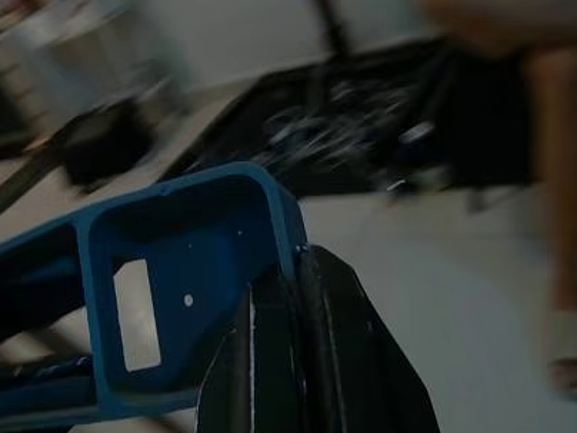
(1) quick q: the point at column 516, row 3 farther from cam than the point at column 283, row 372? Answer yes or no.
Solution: Yes
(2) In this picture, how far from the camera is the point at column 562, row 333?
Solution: 994mm
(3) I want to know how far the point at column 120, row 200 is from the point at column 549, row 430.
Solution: 983mm
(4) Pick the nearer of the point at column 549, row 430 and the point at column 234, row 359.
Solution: The point at column 234, row 359
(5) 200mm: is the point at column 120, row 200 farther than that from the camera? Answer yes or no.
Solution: No
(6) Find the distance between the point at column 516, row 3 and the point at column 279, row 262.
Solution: 916mm
